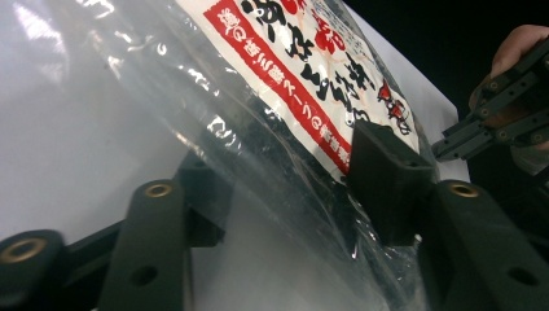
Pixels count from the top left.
What depth would a depth sensor at the camera report for the surface at <11, 162>? (in cm)
=> 8.7 cm
Guess how far the surface at <436, 160> is from the lens. (in cm)
=> 22.3 cm
How far off is the surface at <34, 53> from whoever took this picture? (in cm)
=> 11.0 cm
Between the surface at <152, 147> and the surface at <422, 207>, what's closest to the camera?
=> the surface at <422, 207>
Depth to the surface at <29, 125>, please. (in cm)
=> 9.6 cm
